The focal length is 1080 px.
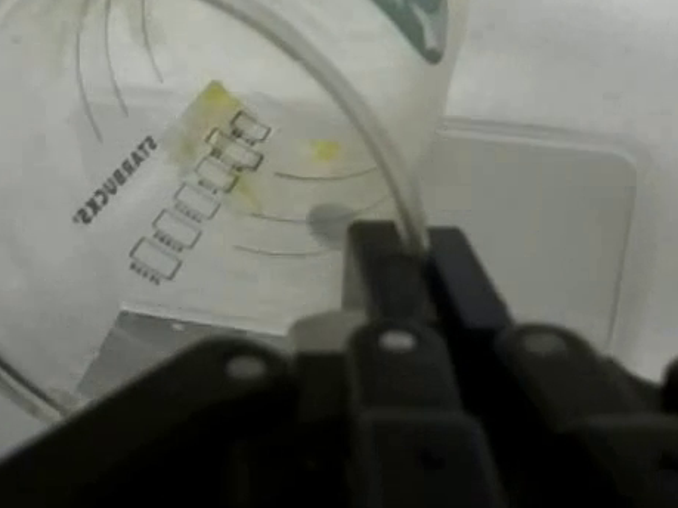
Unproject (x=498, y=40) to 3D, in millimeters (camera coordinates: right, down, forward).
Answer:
(46, -63, 320)

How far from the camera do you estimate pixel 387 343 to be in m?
0.129

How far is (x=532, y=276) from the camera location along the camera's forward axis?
0.362 m

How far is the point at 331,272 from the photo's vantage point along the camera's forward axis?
0.764ft

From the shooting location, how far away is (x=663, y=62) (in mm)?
314

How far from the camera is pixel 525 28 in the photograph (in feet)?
1.034

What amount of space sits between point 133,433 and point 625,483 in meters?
0.046

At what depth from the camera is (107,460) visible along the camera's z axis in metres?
0.102

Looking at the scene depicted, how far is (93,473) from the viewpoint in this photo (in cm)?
10.0

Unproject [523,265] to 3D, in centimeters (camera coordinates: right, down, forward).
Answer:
(5.8, 0.3, 35.9)

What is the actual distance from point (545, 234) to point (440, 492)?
26.1 centimetres

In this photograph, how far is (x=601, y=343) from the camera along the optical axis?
37.1cm

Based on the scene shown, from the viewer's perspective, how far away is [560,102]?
32.9 cm

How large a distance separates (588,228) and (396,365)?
0.232 metres

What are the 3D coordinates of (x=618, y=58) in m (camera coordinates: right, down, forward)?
(0.078, -0.056, 0.315)
